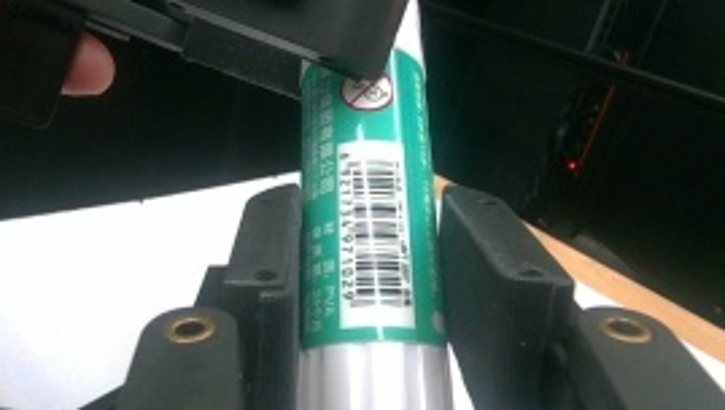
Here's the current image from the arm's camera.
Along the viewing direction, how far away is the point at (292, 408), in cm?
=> around 7.2cm
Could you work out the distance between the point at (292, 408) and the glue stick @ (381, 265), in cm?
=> around 2.2cm
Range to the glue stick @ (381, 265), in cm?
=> around 8.1cm
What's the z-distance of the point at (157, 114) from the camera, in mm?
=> around 1178mm
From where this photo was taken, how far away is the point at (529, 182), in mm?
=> around 1560mm
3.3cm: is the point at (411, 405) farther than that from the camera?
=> yes
